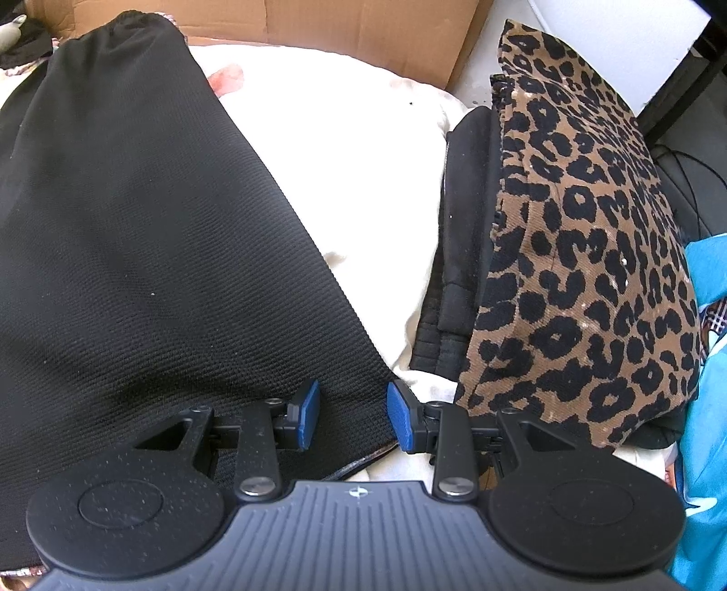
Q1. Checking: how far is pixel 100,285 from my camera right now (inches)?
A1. Approximately 4.5 inches

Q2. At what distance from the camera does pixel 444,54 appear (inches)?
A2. Approximately 10.3 inches

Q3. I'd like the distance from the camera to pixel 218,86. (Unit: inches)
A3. Approximately 9.3 inches

